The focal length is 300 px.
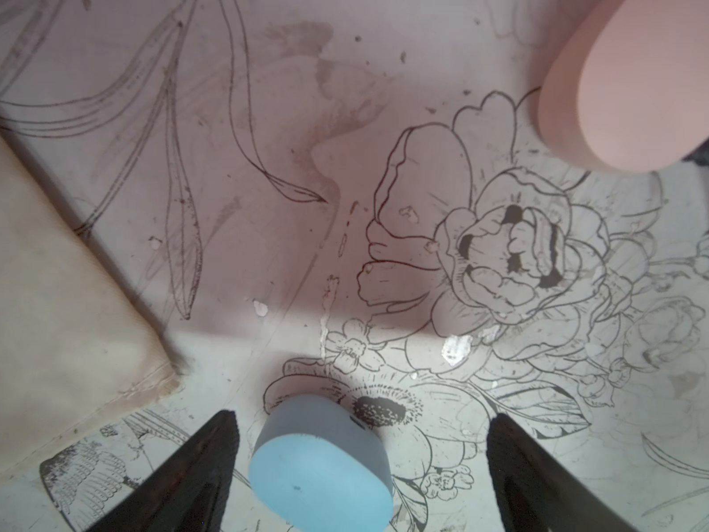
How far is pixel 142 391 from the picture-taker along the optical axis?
12.4cm

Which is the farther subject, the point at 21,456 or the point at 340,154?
the point at 21,456

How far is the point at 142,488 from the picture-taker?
0.227 ft

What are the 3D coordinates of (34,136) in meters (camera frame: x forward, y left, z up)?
(0.105, 0.109, 0.041)

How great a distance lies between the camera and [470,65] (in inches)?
3.62

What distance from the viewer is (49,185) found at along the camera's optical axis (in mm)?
109

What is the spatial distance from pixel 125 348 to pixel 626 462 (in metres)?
0.22

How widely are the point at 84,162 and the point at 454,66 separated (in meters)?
0.13

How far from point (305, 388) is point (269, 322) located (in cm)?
3.2

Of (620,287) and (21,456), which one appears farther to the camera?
(21,456)

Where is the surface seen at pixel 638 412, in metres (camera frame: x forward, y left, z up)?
(0.126, -0.123, -0.059)

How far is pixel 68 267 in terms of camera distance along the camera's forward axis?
0.368 ft

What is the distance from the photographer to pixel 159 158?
0.344ft

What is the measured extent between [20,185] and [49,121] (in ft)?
0.07

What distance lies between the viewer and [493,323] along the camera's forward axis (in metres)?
0.12

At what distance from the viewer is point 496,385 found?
0.12m

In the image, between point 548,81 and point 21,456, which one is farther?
point 21,456

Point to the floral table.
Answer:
(412, 70)
